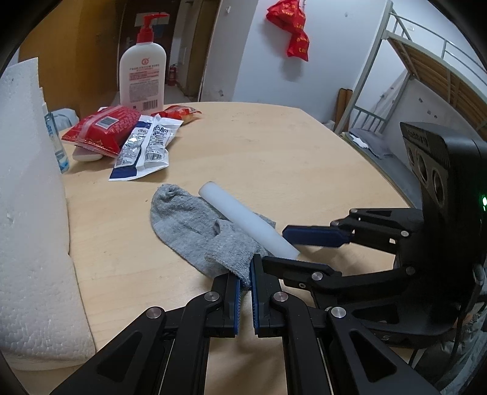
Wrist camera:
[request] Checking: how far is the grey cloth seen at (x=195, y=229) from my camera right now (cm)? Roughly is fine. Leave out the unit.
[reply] 15
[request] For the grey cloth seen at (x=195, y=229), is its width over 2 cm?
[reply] Yes.
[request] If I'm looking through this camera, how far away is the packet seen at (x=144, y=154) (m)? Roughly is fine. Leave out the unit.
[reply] 0.19
